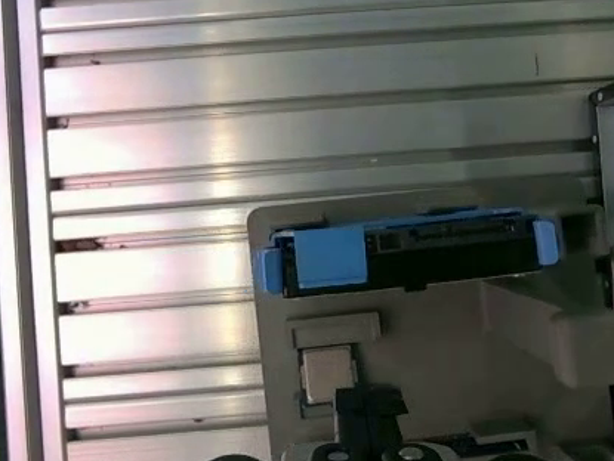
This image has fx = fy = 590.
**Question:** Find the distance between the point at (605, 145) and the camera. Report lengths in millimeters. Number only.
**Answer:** 365

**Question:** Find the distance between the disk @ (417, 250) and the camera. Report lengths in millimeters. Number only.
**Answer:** 224

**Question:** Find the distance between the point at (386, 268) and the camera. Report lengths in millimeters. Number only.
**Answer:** 223

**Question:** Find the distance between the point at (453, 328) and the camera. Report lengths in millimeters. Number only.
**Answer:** 373

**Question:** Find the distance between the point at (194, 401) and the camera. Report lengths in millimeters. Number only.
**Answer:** 384

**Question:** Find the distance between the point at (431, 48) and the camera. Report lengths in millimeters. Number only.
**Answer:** 376

